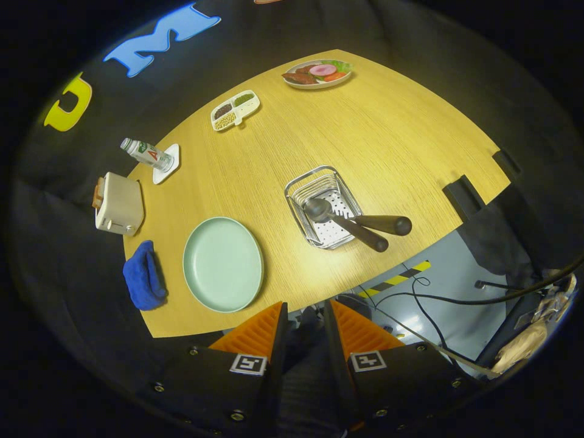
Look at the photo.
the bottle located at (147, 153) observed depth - 39cm
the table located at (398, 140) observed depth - 31cm
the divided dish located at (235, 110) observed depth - 47cm
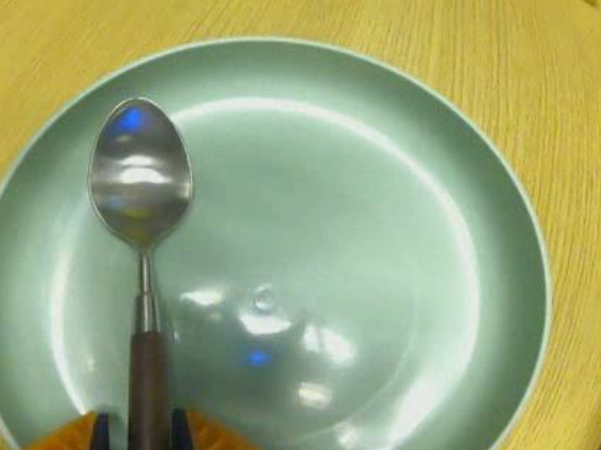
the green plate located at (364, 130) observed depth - 19cm
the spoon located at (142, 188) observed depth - 16cm
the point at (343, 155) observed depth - 18cm
